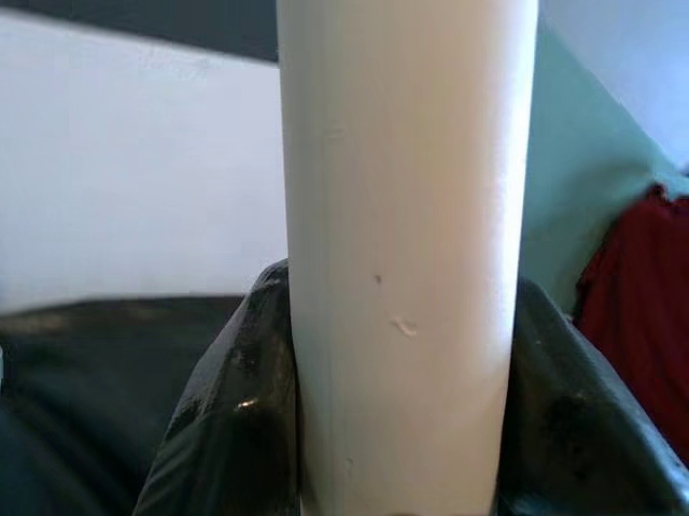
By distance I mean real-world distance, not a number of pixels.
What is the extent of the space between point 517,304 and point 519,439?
0.80 inches

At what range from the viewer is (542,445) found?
0.058 meters

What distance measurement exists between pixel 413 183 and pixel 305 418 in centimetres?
4.0

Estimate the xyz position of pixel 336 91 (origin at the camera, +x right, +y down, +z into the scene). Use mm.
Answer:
(-2, -22, 56)

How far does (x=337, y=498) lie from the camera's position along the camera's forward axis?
0.066 meters

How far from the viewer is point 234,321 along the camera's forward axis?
2.89 inches

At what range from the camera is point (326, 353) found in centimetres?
6.2

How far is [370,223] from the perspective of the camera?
5.7 cm

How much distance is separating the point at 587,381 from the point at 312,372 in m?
0.038

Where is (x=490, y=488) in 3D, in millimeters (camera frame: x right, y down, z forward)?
(22, 35, 66)

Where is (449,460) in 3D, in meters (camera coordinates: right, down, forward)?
(0.014, 0.029, 0.062)

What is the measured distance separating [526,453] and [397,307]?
0.028 m

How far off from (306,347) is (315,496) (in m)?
0.025

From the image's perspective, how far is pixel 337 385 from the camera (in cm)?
6.2

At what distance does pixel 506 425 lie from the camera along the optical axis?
0.064 m

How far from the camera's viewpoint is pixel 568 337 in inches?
2.49

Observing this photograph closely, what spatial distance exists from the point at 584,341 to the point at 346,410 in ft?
0.121

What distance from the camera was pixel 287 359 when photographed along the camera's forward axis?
0.215ft
